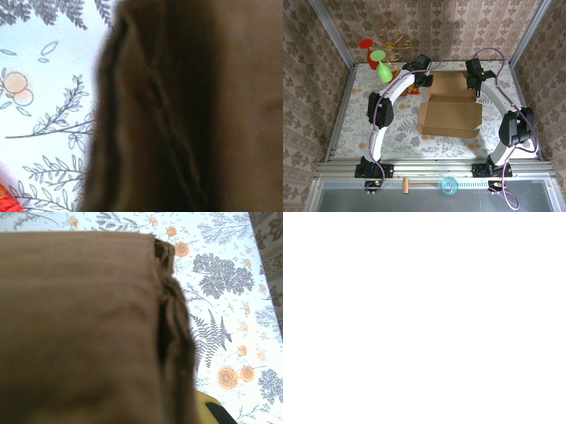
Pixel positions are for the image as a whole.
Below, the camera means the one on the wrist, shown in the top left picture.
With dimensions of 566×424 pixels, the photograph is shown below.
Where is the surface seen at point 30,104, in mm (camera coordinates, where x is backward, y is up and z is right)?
(-201, 0, -50)

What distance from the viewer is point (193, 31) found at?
20.3 cm

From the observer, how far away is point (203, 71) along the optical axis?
0.20m

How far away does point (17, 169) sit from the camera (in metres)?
0.20

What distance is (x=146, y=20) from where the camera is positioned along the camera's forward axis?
202 millimetres

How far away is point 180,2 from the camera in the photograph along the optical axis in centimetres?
20.4

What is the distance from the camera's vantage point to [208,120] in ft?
0.63

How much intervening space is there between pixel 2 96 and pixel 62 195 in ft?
0.17

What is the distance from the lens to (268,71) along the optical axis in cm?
20.1

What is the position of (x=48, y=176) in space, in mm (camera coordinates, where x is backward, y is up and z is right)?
(-200, -33, -42)

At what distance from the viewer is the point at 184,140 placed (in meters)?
0.19

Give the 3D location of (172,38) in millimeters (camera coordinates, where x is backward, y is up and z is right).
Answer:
(-202, 33, 16)

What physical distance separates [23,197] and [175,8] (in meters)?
0.12

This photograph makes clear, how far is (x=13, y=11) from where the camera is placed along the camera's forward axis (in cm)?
20.2
